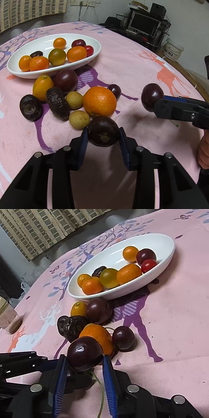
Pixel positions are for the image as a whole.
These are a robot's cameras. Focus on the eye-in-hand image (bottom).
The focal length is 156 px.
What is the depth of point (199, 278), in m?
0.178
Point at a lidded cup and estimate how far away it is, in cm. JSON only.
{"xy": [6, 317], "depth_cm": 44.9}
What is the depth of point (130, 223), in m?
0.587
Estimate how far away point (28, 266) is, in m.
1.562
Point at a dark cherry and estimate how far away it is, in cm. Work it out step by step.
Location: (84, 354)
Edge pixels: (76, 339), (92, 367)
Apparent span = √((92 - 76)² + (367 - 339)²) = 32 px
Actual span ≈ 2.6 cm
Depth = focal length · actual span / apparent span = 156 · 2.6 / 32 = 12.7 cm
